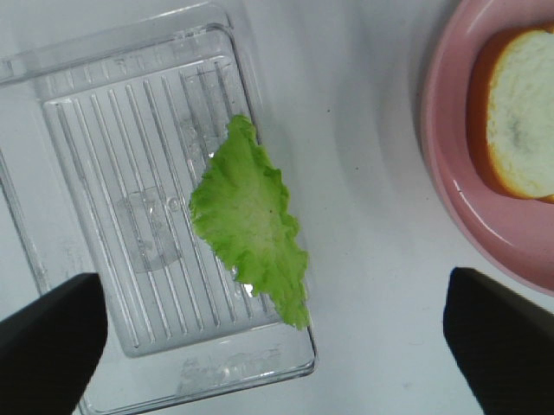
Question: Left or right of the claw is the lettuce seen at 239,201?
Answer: left

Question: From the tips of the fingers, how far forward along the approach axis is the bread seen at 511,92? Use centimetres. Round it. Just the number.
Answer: 13

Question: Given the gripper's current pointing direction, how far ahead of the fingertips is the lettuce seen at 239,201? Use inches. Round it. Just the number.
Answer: 5

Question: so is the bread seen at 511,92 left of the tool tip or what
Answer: No

